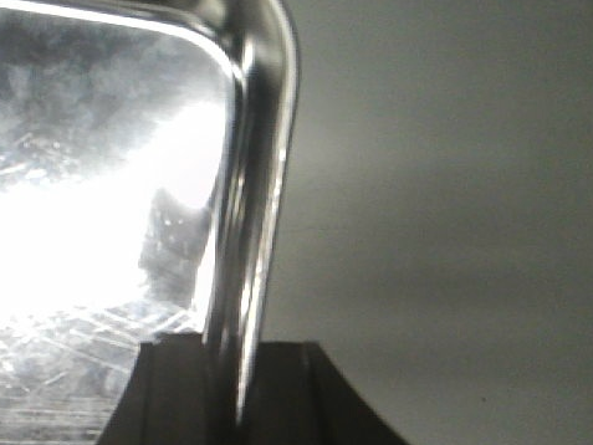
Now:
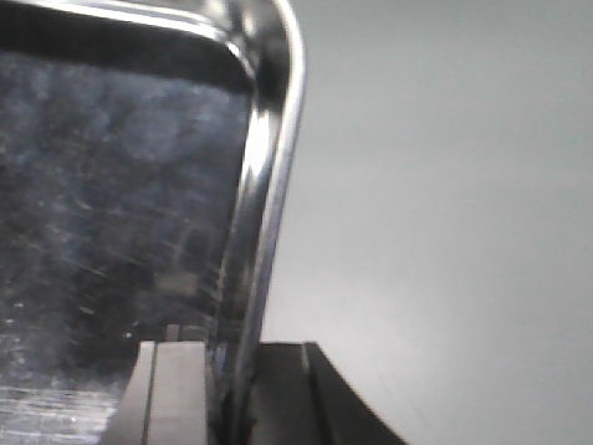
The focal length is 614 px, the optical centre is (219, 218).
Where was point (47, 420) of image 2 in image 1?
[39, 428]
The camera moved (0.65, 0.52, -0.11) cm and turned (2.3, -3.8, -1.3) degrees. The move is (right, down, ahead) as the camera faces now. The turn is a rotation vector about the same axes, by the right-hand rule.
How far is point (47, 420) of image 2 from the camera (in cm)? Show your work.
In image 1: (39, 428)
Lens distortion: small
Without the rotation = (39, 428) rotated by (-2.3, 3.8, 1.3) degrees = (75, 448)
Disparity in x = 75 − 47 = 28 px
Pixels from centre = 75 − 219 = -144 px
Depth = (focal length × move right − pixels from centre × move ahead) / disparity = (614 × 0.65 − (-144) × (-0.11)) / 28 = (399.1 − 15.84) / 28 = 383.26 / 28 = 13.7 cm
